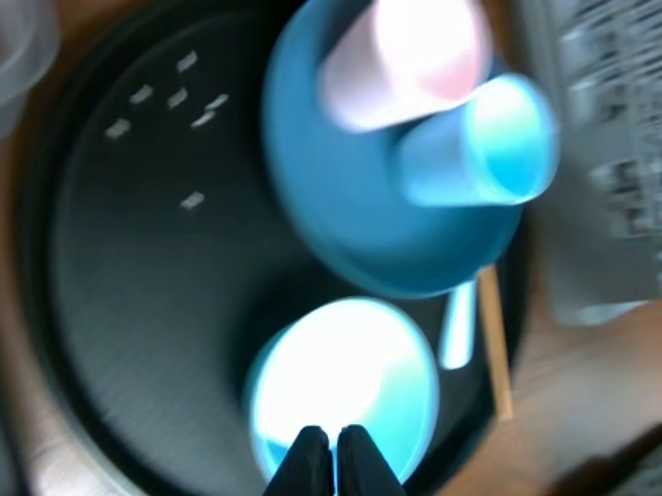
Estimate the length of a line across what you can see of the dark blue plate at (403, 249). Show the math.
Physical size ≈ 18.4 cm
Edge pixels: (278, 43), (457, 286)
Size in pixels = √((457 - 278)² + (286 - 43)²) = 302 px
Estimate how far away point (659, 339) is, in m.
0.555
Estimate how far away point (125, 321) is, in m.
0.267
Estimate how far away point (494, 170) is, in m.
0.334
